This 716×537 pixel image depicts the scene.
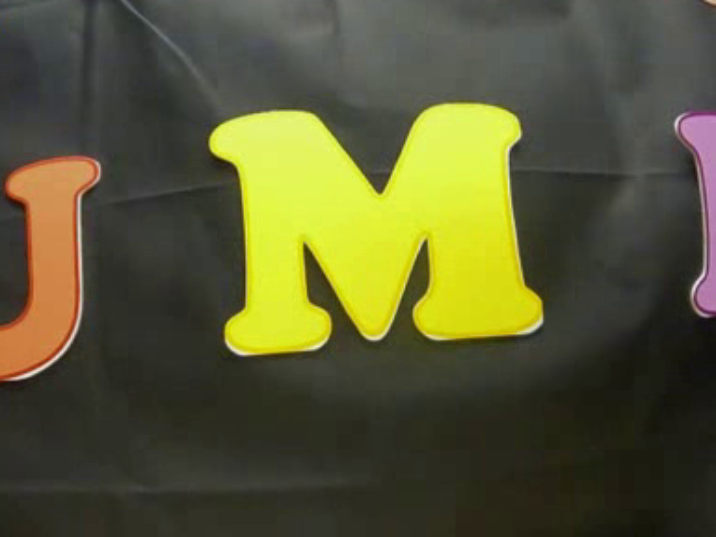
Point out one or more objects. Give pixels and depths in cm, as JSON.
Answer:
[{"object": "black cloth wall", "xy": [307, 450], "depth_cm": 58.8}]

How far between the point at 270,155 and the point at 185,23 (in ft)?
0.809

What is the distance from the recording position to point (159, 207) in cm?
62.8

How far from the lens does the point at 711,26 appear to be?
2.200 feet

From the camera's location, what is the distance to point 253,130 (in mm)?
633

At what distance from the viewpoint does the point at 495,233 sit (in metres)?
0.623

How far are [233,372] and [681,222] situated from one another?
21.88 inches

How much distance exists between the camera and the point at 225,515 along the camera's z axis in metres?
0.579

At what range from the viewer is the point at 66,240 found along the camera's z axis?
626mm

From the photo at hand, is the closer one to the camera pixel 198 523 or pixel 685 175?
pixel 198 523

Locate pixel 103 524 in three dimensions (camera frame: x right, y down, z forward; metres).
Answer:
(-0.295, 0.327, 0.578)

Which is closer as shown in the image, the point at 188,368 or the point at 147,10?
the point at 188,368

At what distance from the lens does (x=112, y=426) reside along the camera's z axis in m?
0.591

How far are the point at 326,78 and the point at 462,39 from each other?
175 millimetres

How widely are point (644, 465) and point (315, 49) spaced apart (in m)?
0.680

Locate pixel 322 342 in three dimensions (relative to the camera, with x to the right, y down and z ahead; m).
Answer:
(-0.036, 0.085, 0.599)

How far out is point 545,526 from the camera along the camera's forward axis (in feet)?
2.011

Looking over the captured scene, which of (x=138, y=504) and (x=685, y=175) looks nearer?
(x=138, y=504)
